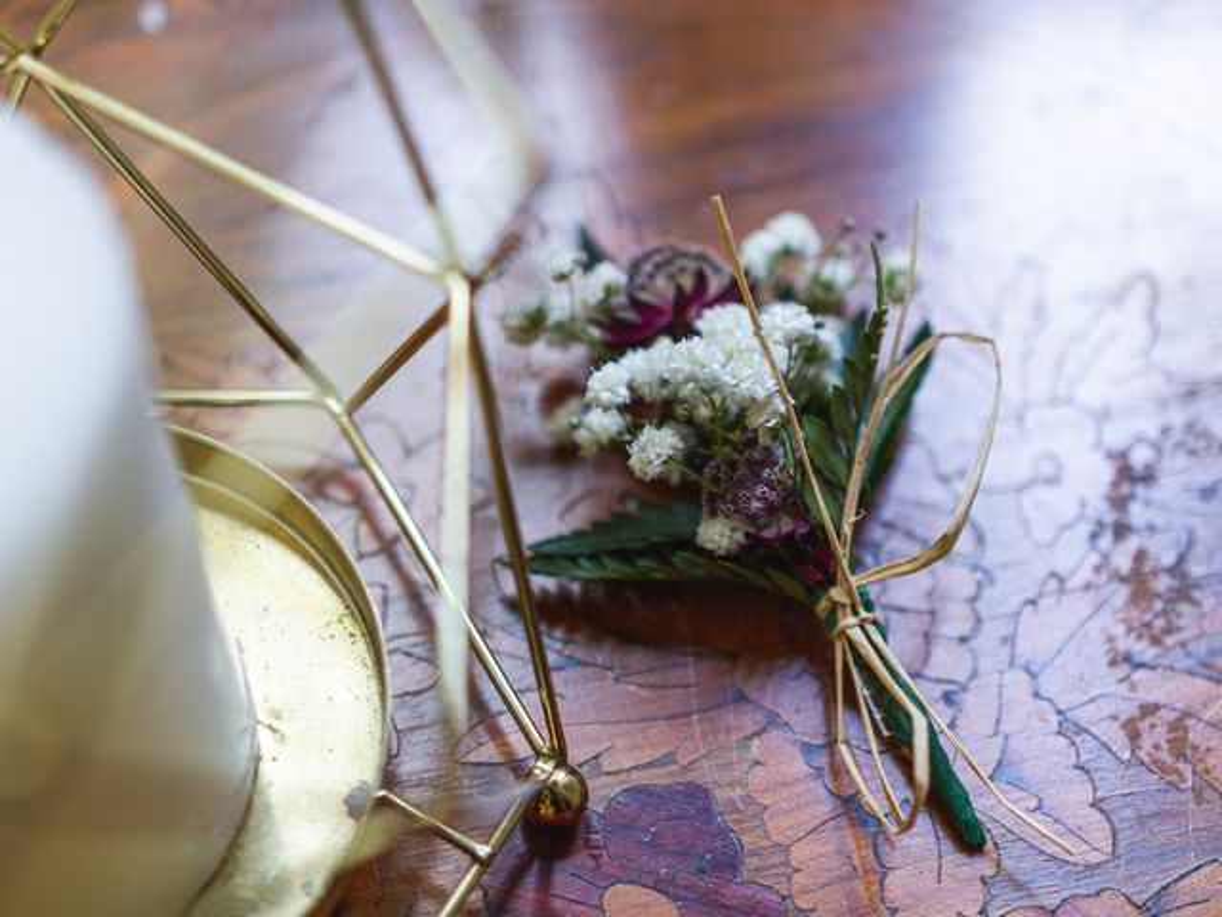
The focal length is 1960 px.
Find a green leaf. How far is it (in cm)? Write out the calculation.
Location: (665, 570)
Opposite edges: (529, 560), (804, 587)
Apparent size = sqrt((804 - 529)^2 + (587 - 560)^2) = 276 px
True size ≈ 4.6 cm
Distance = focal length * true size / apparent size = 1960 * 4.6 / 276 = 32.7 cm
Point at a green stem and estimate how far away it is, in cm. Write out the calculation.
Location: (940, 763)
Opposite edges: (833, 616), (980, 849)
Apparent size = sqrt((980 - 833)^2 + (849 - 616)^2) = 275 px
True size ≈ 4.3 cm
Distance = focal length * true size / apparent size = 1960 * 4.3 / 275 = 30.6 cm
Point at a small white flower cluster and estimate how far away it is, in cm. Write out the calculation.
Location: (703, 369)
Opposite edges: (554, 423), (894, 277)
Apparent size = sqrt((894 - 554)^2 + (423 - 277)^2) = 370 px
True size ≈ 6.2 cm
Distance = focal length * true size / apparent size = 1960 * 6.2 / 370 = 32.8 cm
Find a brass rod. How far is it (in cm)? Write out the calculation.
Location: (457, 493)
Opposite edges: (453, 719), (457, 276)
Apparent size = sqrt((457 - 453)^2 + (719 - 276)^2) = 443 px
True size ≈ 5.9 cm
Distance = focal length * true size / apparent size = 1960 * 5.9 / 443 = 26.1 cm
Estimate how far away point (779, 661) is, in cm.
32.2
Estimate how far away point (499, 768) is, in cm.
30.7
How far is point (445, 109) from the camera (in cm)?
40.8
